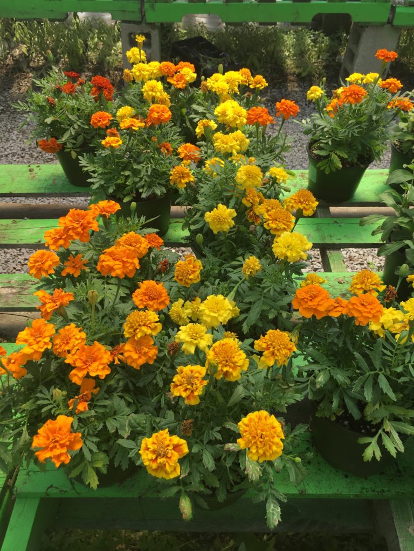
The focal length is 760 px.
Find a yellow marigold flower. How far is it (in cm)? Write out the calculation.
Pixel: (163, 454)
Endpoints: (161, 478), (165, 429)
Apparent size = √((165 − 161)² + (478 − 429)²) = 49 px
Real size ≈ 5.0 cm
Depth = focal length × real size ÷ apparent size = 760 × 5.0 ÷ 49 = 77.6 cm
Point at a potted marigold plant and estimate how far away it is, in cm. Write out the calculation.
Pixel: (67, 117)
Endpoints: (64, 71), (71, 183)
Apparent size = √((71 − 64)² + (183 − 71)²) = 112 px
Real size ≈ 18.7 cm
Depth = focal length × real size ÷ apparent size = 760 × 18.7 ÷ 112 = 126.9 cm
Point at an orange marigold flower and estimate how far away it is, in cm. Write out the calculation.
Pixel: (56, 440)
Endpoints: (40, 461), (73, 417)
Apparent size = √((73 − 40)² + (461 − 417)²) = 55 px
Real size ≈ 5.6 cm
Depth = focal length × real size ÷ apparent size = 760 × 5.6 ÷ 55 = 77.4 cm
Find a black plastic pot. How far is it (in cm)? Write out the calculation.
Pixel: (345, 449)
Endpoints: (310, 425), (383, 471)
Apparent size = √((383 − 310)² + (471 − 425)²) = 86 px
Real size ≈ 10.4 cm
Depth = focal length × real size ÷ apparent size = 760 × 10.4 ÷ 86 = 91.9 cm
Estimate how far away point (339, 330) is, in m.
0.912
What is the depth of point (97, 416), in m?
0.863
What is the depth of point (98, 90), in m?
1.269
